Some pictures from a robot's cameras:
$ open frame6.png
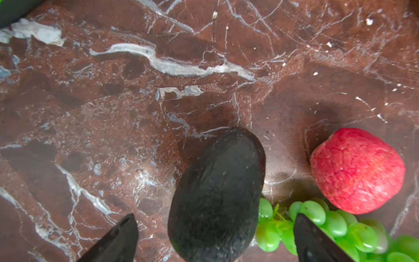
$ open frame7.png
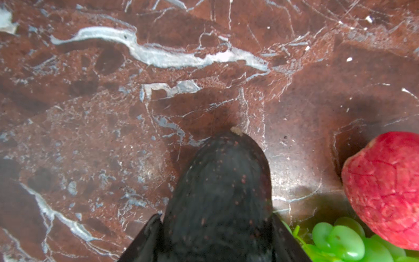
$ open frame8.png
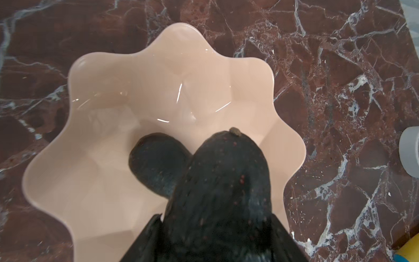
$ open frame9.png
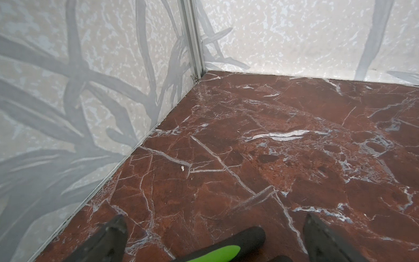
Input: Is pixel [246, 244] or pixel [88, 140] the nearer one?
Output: pixel [246, 244]
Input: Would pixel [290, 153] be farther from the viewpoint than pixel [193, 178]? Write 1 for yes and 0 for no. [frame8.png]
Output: 1
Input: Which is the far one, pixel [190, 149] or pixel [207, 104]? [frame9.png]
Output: pixel [207, 104]
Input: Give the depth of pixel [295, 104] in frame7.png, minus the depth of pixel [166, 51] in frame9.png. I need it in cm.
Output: -30.3
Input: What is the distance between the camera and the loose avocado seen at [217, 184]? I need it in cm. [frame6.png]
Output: 10.6
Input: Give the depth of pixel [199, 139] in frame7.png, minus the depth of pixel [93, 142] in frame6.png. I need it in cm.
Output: -2.5
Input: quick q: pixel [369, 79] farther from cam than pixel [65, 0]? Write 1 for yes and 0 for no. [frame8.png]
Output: 1
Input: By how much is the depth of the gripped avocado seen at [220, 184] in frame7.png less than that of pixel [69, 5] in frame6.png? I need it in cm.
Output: 5.0
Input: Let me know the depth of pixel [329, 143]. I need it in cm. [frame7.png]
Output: 12.6
